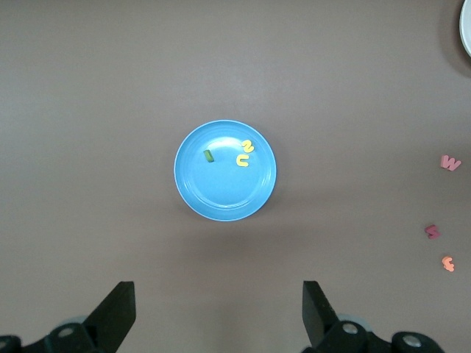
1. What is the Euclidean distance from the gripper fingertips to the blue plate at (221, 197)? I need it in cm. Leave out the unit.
41.0
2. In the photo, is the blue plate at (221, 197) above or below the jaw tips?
above
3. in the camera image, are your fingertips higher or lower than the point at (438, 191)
lower
